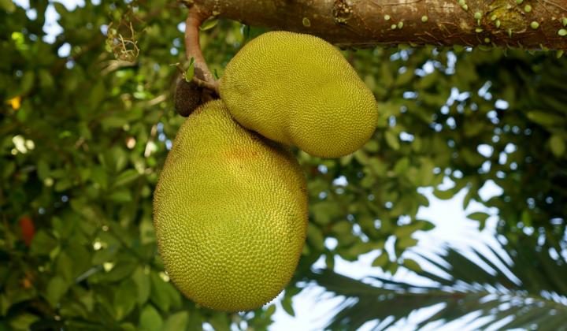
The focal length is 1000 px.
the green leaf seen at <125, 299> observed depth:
2.6 m.
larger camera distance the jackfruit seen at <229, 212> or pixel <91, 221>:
Pixel <91, 221>.
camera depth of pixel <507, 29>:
1.7 m.
